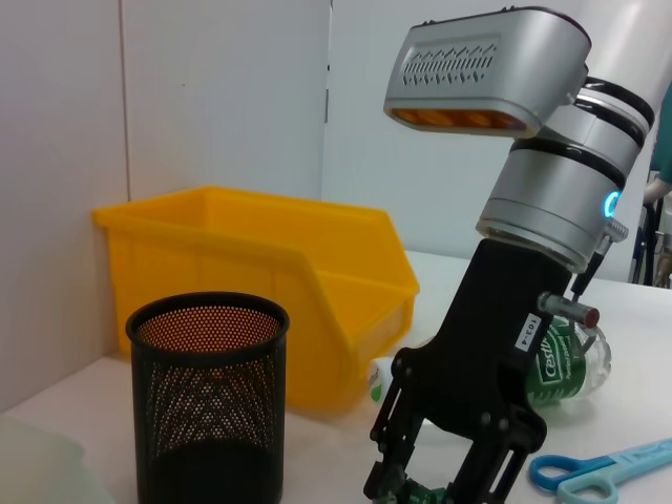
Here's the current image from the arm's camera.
- For this image, determine the depth of the surface at (360,129). Round it.
- 84 cm
- The surface at (313,45) is how far from the camera? Round it.
- 78 cm
- Could you estimate how far the bottle at pixel (563,356) is from the camera? Round it.
- 44 cm
- Estimate the depth separation of the surface at (312,332) relative to the pen holder at pixel (210,399). Round it.
- 11 cm
- Between the surface at (313,45) and the pen holder at pixel (210,399), what's the distance? Round it.
- 57 cm
